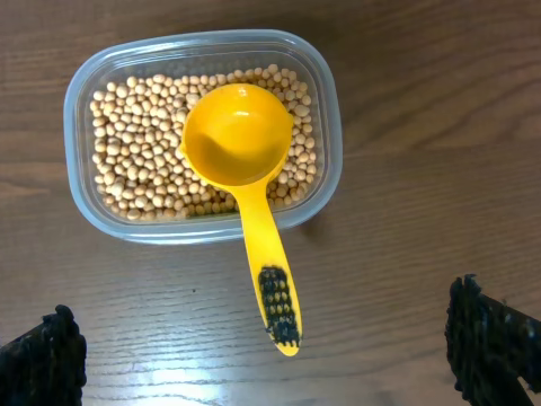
The distance separating the spot at pixel (40, 137) and the empty yellow scoop seen at (238, 135) is roughly 17.0 cm.
The spot at pixel (463, 149) lies at roughly 29.0 cm from the camera.
The z-distance from the camera to the spot at pixel (236, 305) is 28.2 cm.
The range from the camera to the empty yellow scoop seen at (238, 135) is 22.5 cm.
Seen from the camera, the spot at pixel (40, 137) lies at a depth of 27.7 cm.
